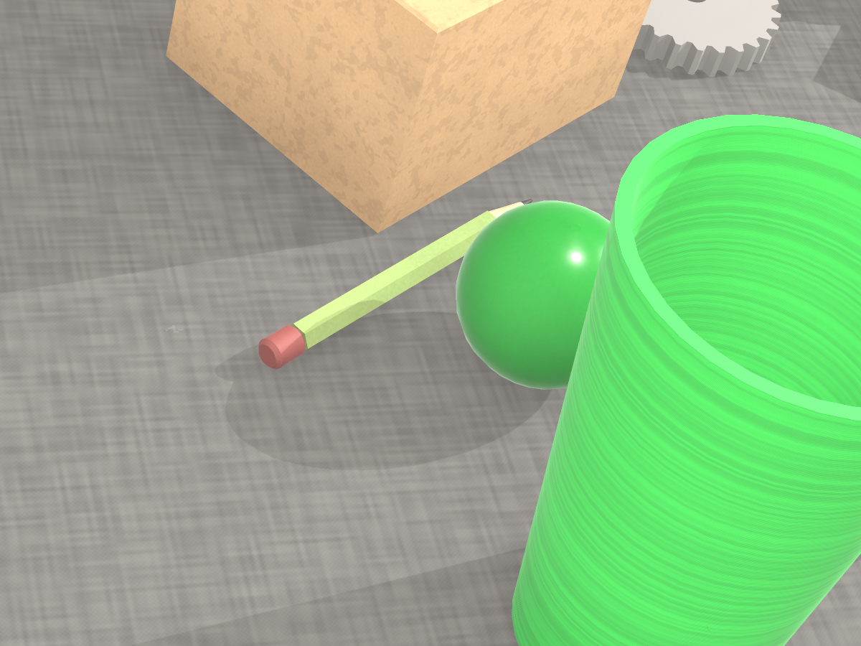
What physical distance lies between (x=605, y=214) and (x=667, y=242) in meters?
0.136

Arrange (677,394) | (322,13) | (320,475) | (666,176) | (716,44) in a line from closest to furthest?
(677,394)
(666,176)
(320,475)
(322,13)
(716,44)

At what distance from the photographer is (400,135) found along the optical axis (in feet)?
1.631

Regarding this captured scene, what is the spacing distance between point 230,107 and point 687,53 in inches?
5.28

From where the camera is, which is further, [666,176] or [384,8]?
[384,8]

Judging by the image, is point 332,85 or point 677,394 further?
point 332,85

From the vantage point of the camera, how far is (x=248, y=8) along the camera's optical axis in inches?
20.27

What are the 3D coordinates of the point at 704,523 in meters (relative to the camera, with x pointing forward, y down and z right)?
(0.377, 0.035, 0.048)

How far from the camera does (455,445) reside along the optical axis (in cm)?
47.8

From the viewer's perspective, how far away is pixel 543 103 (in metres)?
0.543

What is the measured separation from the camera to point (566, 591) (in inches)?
16.37

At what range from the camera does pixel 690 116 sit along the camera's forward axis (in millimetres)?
580

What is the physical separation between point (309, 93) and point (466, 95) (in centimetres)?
3.8

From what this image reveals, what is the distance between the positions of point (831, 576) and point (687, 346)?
70mm

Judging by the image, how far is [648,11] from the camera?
59.3 centimetres

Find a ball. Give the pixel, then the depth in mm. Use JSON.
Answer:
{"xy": [531, 290], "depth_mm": 466}

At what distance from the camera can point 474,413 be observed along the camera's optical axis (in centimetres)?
48.6

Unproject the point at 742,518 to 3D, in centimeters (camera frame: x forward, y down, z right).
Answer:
(37.3, 3.4, 5.4)
